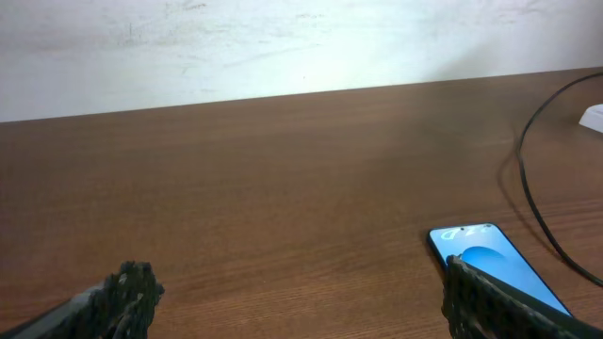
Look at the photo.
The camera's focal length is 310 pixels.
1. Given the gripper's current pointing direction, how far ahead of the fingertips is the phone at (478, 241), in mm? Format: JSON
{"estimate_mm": 167}
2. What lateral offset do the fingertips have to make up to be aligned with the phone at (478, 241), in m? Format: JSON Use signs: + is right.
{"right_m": 0.173}
